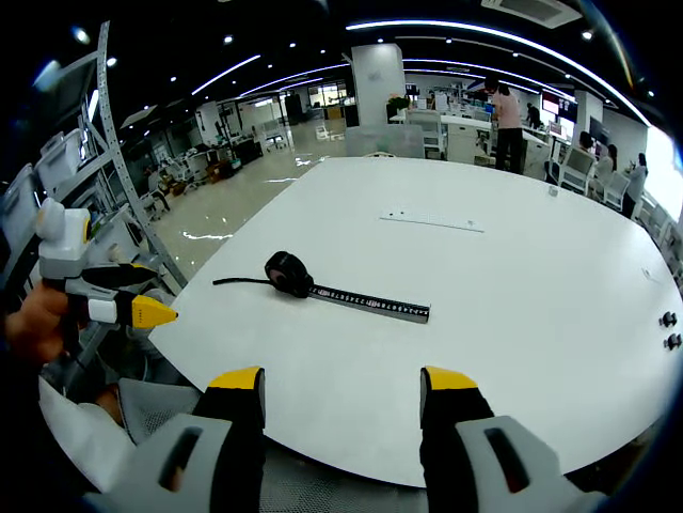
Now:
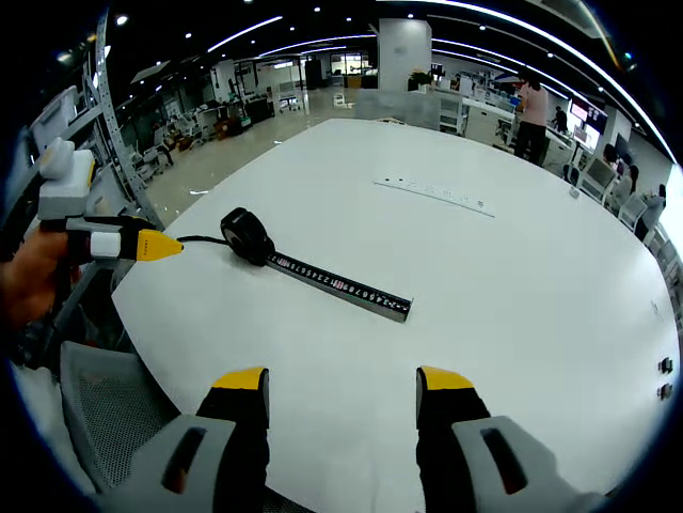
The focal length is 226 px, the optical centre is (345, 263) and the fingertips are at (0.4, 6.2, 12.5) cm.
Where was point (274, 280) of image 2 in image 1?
[318, 307]
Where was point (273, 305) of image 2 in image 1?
[317, 327]
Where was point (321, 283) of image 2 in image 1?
[358, 304]
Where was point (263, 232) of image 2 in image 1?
[303, 270]
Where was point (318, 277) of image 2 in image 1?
[355, 300]
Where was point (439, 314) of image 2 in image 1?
[451, 314]
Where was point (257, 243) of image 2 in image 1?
[301, 279]
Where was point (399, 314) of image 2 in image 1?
[421, 318]
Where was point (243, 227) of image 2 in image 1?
[289, 267]
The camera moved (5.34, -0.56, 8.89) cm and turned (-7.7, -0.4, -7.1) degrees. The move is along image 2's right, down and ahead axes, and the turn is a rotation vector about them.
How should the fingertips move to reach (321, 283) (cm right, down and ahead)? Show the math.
Match in image 1: (358, 304)
Lens distortion: small
Without the rotation = (358, 304) rotated by (7.7, 0.4, 7.1) degrees = (356, 275)
Disparity in x = 356 - 321 = 35 px
Pixels from centre = 356 - 345 = 11 px
Depth = (focal length · move right - pixels from centre · move ahead) / disparity = (226 · 5.34 - 11 · 8.89) / 35 = (1206.84 - 97.79) / 35 = 1109.05 / 35 = 31.7 cm
Right of the camera = (x - centre x) · depth / focal length = (321 - 345) · 31.7 / 226 = -3.4 cm
Down from the camera = (y - centre y) · depth / focal length = (283 - 263) · 31.7 / 226 = 2.8 cm
From the fingertips = (right, down, depth) - fingertips = (-3.4, 2.8, 31.7) - (0.4, 6.2, 12.5) = (-3.8, -3.4, 19.2) cm
Between the fingers? no
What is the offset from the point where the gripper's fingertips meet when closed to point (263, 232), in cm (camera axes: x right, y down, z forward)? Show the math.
Match in image 1: (303, 270)
Lens distortion: too large to triangulate
Depth by eye ≈ 32.9 cm
Right of the camera ≈ -12.7 cm
Down from the camera ≈ -4.8 cm
From the fingertips = (right, down, depth) - fingertips = (-12.7, -4.8, 32.9) - (0.4, 6.2, 12.5) = (-13.1, -11.0, 20.4) cm
Between the fingers? no
